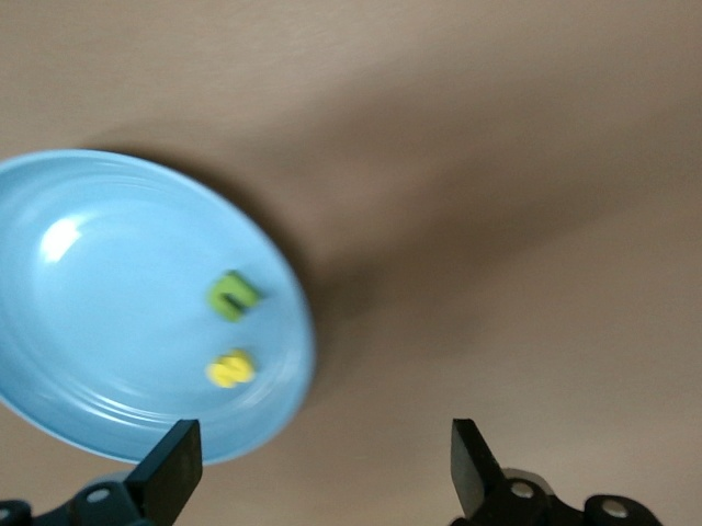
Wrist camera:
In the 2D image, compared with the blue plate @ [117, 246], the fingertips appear lower.
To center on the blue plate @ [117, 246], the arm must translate left.
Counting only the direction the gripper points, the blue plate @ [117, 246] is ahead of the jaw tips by 2.8 in.
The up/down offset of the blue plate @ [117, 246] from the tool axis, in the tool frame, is 2.7 in up.
